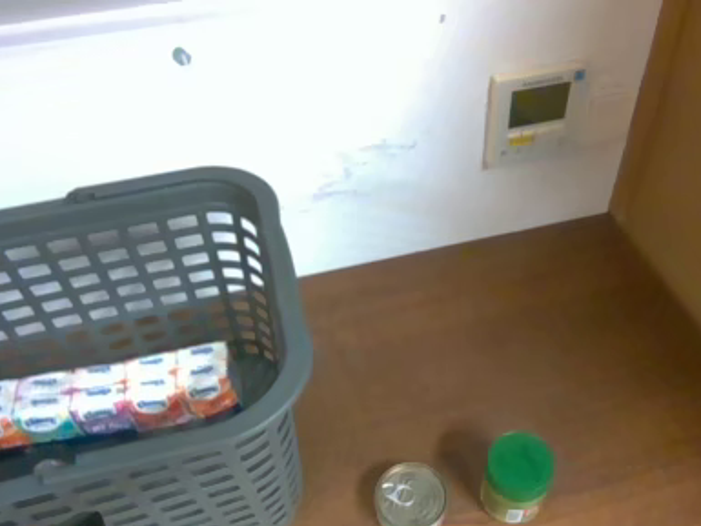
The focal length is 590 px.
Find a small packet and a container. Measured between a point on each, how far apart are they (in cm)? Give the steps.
Small packet: pixel (99, 410), depth ≈ 59.9 cm
Container: pixel (521, 457), depth ≈ 57.9 cm
Offset across the image ≈ 42.9 cm
Depth offset = 59.9 - 57.9 = 2.0 cm
Straight-line distance = √(offset across the image² + depth offset²) = √(42.9² + 2.0²) = 42.9 cm
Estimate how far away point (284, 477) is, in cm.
49.1
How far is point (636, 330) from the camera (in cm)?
79.4
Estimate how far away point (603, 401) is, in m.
0.722
